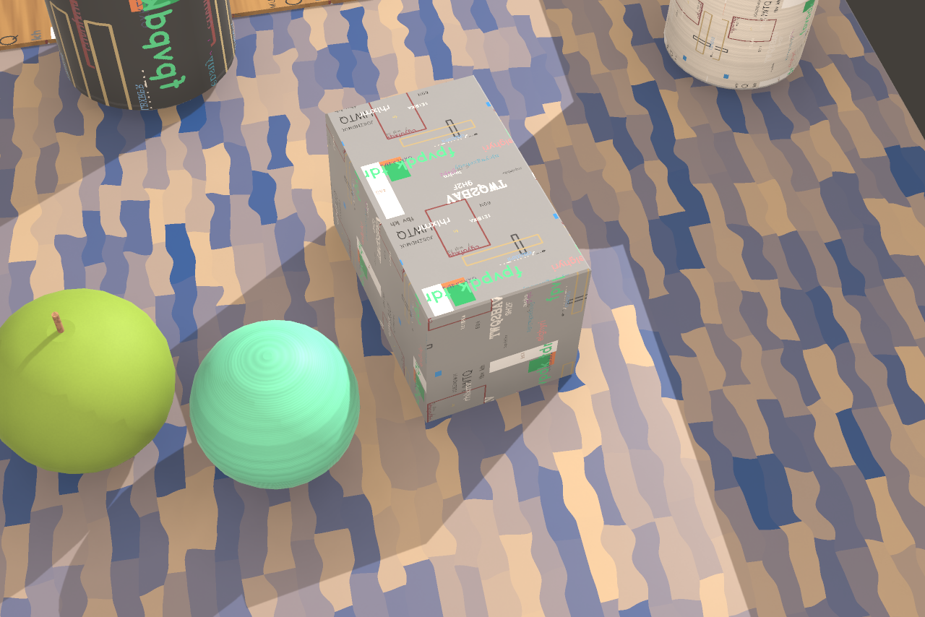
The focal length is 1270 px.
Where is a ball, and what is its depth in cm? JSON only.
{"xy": [274, 404], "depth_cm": 46.9}
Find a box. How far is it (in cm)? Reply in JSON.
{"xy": [455, 246], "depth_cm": 50.1}
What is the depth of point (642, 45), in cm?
68.7
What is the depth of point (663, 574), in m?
0.50
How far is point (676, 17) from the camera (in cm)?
65.7
